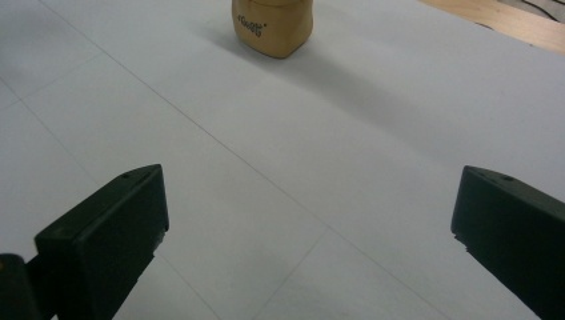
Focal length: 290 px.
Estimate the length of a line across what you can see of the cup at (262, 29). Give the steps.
Physical size ≈ 7.9 cm
Edges: (235, 29), (312, 29)
Apparent size = 312 - 235 = 77 px
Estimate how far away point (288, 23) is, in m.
0.267
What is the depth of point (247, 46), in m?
0.315
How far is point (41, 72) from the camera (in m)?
0.300
